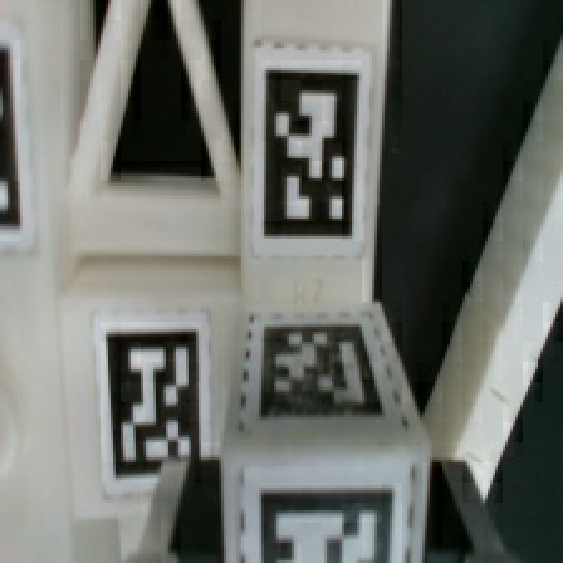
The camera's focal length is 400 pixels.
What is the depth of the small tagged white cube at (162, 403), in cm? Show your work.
Real size: about 2.6 cm
Edges: (101, 403), (209, 403)
Size in pixels = 209 - 101 = 108 px
Depth = focal length * real size / size in pixels = 400 * 2.6 / 108 = 9.6 cm
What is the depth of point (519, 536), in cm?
22.4
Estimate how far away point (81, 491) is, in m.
0.100
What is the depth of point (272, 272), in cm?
9.6
